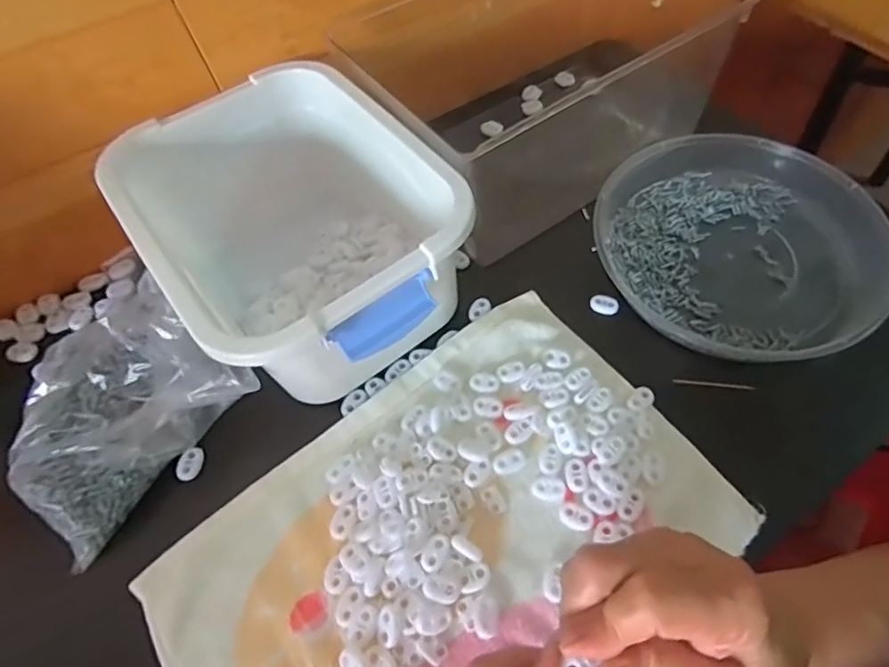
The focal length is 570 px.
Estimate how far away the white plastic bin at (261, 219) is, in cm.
42.9
